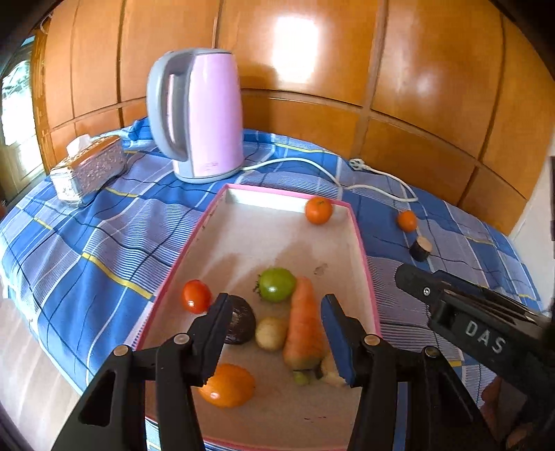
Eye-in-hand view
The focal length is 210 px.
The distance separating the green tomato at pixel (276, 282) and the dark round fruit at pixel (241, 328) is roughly 5.1 centimeters.
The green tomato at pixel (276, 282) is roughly 3.3 centimeters across.
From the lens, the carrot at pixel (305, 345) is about 14.2 centimeters away.
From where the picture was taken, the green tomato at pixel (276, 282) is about 18.4 centimeters away.
